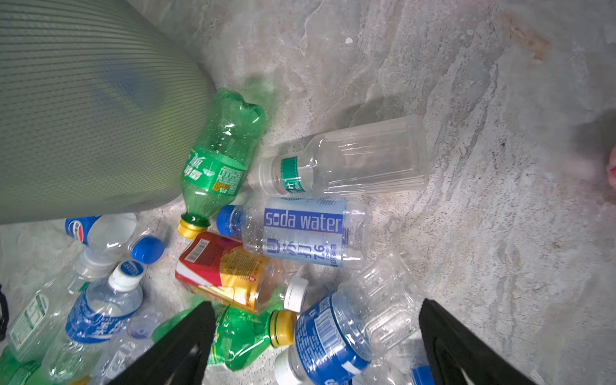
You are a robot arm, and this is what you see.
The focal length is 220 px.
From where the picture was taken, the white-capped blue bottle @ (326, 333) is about 18.3 centimeters away.
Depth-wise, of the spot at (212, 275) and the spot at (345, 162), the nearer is the spot at (212, 275).
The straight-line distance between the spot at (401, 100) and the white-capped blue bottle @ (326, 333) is 22.4 centimeters.
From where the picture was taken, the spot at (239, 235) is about 23.9 centimeters away.
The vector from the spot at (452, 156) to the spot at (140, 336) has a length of 40.6 centimeters.
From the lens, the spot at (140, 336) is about 26.4 centimeters away.
